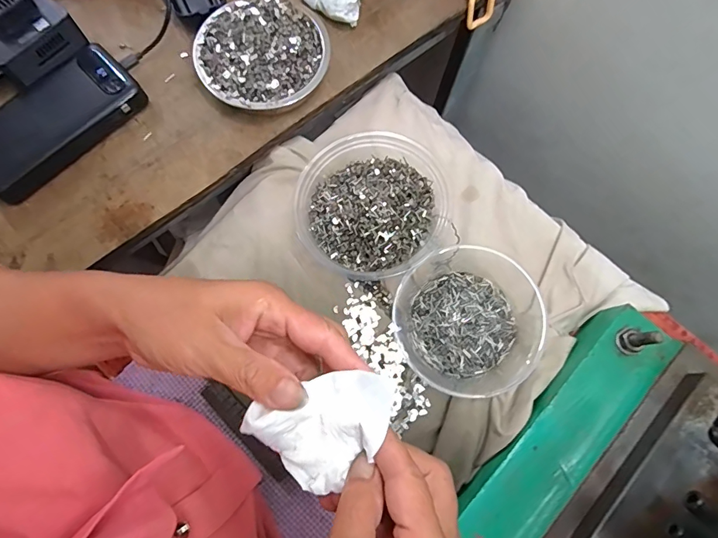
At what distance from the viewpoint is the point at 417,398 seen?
1.197ft

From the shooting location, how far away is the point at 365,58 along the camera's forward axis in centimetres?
42.2

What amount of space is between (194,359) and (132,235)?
0.747 feet

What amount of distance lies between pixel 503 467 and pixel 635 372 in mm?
128

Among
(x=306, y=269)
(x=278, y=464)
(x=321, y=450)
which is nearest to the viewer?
(x=321, y=450)

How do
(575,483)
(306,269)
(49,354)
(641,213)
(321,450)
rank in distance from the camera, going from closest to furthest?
(321,450) → (49,354) → (575,483) → (306,269) → (641,213)

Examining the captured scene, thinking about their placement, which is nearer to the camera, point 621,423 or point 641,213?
point 621,423

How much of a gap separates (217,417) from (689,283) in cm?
60.3

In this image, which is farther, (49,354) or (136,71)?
(136,71)

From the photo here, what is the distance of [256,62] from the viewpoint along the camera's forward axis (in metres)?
0.384

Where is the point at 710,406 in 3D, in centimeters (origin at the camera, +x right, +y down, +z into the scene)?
(24.7, 9.7, 29.8)

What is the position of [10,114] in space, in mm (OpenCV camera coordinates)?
(-307, -136, 372)

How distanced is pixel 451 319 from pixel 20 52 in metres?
0.440

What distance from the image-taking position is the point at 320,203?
1.235 ft

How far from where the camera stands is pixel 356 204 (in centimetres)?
36.4

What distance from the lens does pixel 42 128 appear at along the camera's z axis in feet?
1.205

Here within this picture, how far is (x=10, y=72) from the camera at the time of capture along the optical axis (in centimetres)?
36.8

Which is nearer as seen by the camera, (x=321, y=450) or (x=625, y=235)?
(x=321, y=450)

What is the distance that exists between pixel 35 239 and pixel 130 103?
145 millimetres

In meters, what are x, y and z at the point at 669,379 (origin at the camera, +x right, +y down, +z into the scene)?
(0.235, 0.084, 0.320)

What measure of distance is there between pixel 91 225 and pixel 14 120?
4.37 inches

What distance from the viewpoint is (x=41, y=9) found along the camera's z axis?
0.374 metres

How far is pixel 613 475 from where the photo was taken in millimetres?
300
